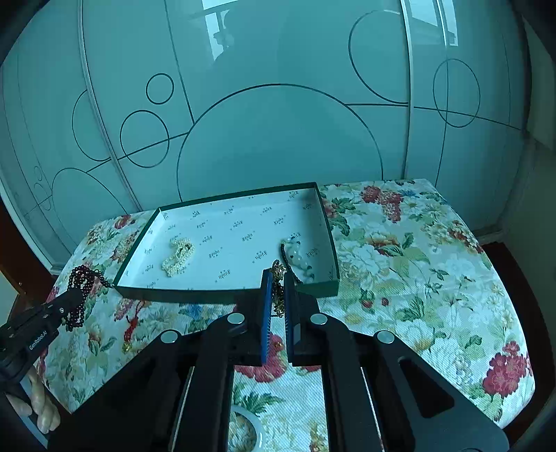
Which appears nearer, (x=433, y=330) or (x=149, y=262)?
(x=433, y=330)

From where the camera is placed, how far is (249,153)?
43.9 cm

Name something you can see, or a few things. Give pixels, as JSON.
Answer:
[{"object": "small gold chain", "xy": [278, 289]}, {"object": "pale jade bracelet", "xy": [299, 259]}, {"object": "white bangle", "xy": [252, 429]}, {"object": "red cord", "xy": [134, 322]}]

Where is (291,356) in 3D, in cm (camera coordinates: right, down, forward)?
(0.5, 4.7, 6.7)

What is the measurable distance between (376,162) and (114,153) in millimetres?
660

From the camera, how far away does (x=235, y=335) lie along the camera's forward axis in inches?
2.90

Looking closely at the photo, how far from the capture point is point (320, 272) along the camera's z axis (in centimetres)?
26.9

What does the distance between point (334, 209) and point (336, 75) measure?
26.3cm

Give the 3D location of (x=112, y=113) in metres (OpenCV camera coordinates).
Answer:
(-0.406, -0.270, 0.352)

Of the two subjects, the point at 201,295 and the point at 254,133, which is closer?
the point at 201,295

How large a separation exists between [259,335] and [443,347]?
0.23 metres

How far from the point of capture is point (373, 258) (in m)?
0.27

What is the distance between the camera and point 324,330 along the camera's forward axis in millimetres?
72

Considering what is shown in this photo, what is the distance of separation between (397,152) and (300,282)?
38.4cm

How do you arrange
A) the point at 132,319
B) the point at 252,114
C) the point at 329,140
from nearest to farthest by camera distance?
the point at 132,319 < the point at 252,114 < the point at 329,140

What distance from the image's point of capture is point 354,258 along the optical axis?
0.28 m

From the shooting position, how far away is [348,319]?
215mm

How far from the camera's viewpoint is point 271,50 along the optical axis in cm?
30.0
